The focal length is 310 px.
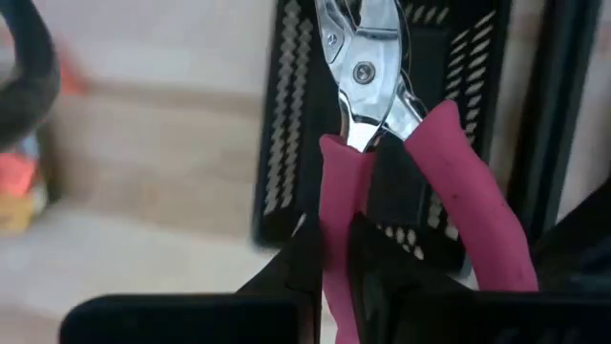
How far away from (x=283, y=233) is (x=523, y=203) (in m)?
0.143

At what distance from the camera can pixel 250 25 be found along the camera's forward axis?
21.6 centimetres

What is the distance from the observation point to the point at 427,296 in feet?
0.178

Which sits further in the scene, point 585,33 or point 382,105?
point 585,33

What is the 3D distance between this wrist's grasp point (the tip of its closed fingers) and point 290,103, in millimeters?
97

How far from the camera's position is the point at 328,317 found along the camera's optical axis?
21.8cm

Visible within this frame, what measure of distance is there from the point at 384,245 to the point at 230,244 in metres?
0.169

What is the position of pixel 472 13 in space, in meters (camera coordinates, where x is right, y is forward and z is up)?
(0.091, 0.169, 0.089)

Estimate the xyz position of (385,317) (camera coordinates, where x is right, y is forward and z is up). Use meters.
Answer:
(0.016, 0.063, -0.029)

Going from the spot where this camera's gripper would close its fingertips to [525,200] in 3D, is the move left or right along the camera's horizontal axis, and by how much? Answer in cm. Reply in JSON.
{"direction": "right", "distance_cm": 11.7}

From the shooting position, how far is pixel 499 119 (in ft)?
0.637

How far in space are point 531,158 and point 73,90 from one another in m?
0.323

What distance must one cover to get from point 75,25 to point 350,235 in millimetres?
274

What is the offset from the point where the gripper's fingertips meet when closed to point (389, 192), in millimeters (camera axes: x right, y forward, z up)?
(38, 70, 9)

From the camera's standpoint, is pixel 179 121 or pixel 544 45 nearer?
pixel 544 45

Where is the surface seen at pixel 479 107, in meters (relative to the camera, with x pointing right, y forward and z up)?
(0.092, 0.164, 0.036)

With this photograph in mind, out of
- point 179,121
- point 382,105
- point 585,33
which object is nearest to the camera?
point 382,105

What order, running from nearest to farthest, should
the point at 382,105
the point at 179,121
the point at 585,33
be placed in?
the point at 382,105 < the point at 585,33 < the point at 179,121

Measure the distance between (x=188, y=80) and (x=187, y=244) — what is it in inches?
4.75

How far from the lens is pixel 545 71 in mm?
176

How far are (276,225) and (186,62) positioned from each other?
0.451ft

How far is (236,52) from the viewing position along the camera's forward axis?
0.715 ft

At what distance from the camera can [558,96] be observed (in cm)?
17.5

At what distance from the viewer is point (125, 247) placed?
0.239 meters

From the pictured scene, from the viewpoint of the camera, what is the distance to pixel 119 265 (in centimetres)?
24.1

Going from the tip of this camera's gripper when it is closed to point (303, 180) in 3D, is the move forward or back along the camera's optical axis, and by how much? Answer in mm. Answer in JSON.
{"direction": "forward", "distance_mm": 92}
